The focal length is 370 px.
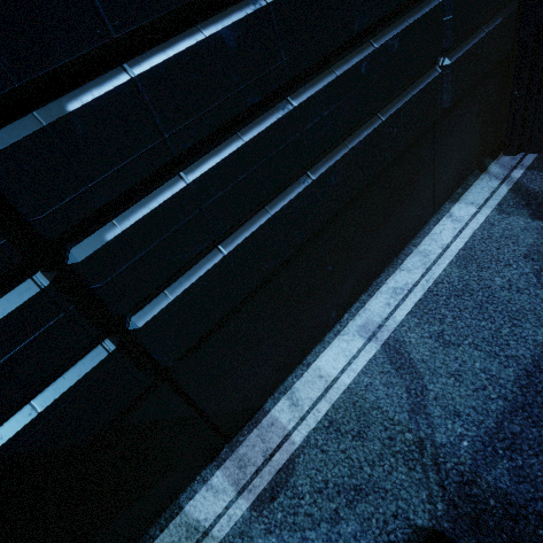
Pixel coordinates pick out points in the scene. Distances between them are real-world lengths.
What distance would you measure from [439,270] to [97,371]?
592cm

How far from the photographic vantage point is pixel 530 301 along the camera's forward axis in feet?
19.3

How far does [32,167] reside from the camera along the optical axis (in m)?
2.54

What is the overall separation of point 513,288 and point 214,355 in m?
5.00

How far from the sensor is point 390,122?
17.2 ft

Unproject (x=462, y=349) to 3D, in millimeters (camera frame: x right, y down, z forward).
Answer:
(2902, 1190, 5658)

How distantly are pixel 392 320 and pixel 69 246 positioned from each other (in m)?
5.15

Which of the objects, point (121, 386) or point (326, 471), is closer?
point (121, 386)

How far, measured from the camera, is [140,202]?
10.6 ft

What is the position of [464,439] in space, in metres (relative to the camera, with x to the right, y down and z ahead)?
(2.49, 2.17, 4.81)

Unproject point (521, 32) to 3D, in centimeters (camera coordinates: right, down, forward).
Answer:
(466, -446, 695)

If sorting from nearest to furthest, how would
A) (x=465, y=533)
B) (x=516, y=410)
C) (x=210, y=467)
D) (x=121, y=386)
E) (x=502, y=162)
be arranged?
(x=121, y=386)
(x=465, y=533)
(x=516, y=410)
(x=210, y=467)
(x=502, y=162)

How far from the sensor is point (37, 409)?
126 inches

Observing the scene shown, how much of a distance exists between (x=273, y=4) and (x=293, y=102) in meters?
0.89

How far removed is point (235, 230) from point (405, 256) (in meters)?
4.43

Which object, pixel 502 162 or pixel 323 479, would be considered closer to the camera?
pixel 323 479

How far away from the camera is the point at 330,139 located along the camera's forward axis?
4.51 metres

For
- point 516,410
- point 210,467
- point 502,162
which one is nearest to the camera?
point 516,410

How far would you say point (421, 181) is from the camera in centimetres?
694

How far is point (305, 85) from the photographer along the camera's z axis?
4065 mm

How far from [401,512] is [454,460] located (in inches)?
36.5

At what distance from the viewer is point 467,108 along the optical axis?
282 inches

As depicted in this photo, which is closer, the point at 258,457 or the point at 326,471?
the point at 326,471
